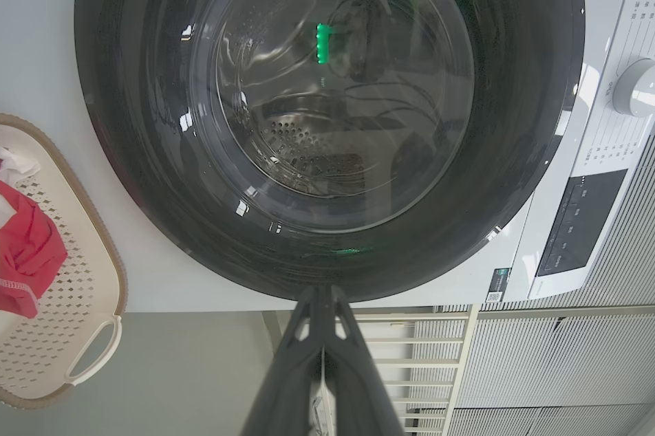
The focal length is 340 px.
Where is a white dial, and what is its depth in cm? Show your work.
Pixel: (643, 86)
Opposite edges: (636, 116), (651, 59)
Size in the image = √((651 − 636)² + (116 − 59)²) = 59 px
Real size ≈ 5.9 cm
Distance from the camera = focal length × real size ÷ size in the image = 340 × 5.9 ÷ 59 = 34.0 cm
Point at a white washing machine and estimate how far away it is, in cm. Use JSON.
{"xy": [378, 146], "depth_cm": 43.8}
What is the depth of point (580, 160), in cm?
39.8
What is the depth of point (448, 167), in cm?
42.1
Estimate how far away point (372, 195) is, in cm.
46.4
